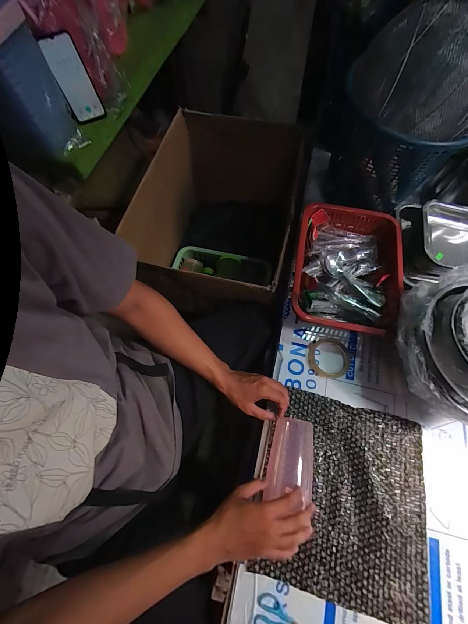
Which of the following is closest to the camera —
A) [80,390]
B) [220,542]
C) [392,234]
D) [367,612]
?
[80,390]

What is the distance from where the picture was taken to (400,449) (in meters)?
0.59

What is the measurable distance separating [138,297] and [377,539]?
63.3 cm

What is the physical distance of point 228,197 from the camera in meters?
1.23

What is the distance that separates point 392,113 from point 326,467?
2.451ft

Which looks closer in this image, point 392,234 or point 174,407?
point 174,407

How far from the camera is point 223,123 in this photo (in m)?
0.93

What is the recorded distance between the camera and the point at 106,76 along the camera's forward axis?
62.9 centimetres

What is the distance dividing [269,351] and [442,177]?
71.9 cm

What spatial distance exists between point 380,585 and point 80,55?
1180 millimetres

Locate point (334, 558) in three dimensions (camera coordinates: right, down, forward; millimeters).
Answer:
(190, 463, 517)

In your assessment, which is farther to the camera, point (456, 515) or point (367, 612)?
point (456, 515)

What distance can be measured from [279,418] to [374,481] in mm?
227

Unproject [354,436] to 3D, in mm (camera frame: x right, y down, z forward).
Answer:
(261, 269, 593)

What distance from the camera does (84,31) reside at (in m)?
0.56

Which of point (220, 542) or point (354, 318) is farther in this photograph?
point (354, 318)

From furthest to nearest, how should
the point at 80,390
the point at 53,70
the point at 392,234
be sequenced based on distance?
the point at 392,234
the point at 53,70
the point at 80,390

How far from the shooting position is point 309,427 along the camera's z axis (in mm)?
569

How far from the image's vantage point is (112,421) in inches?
15.23

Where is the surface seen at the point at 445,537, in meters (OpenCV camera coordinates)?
(0.409, 0.437, 0.533)

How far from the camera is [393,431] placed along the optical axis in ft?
1.98

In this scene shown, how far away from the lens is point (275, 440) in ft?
1.90

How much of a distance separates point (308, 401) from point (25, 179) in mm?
609
